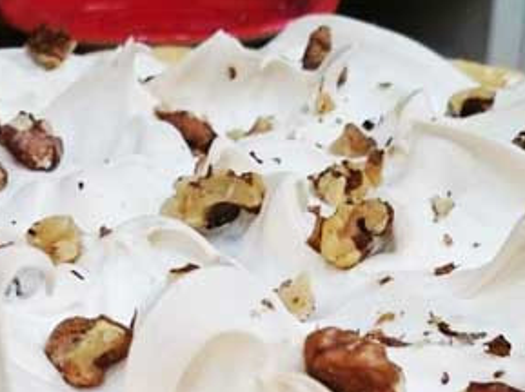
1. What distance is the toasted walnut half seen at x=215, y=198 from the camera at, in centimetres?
58.6 centimetres
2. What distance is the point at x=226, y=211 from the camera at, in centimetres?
58.6 centimetres
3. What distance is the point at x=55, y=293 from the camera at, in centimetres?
53.7 centimetres
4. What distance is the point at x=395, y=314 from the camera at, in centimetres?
54.4 centimetres
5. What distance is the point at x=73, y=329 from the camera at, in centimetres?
51.7 centimetres
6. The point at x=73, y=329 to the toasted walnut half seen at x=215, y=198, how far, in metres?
0.084 metres
